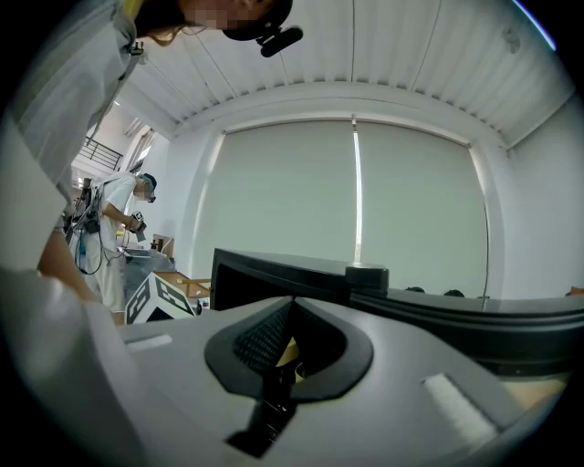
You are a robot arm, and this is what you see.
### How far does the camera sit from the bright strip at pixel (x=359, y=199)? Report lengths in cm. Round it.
113 centimeters

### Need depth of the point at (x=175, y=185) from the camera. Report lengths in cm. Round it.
141 centimeters

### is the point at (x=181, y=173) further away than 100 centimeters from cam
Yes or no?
yes

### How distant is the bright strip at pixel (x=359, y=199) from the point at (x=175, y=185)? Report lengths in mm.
2133 millimeters

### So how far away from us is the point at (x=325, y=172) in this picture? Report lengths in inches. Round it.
48 inches

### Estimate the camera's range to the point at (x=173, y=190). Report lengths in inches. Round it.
55 inches

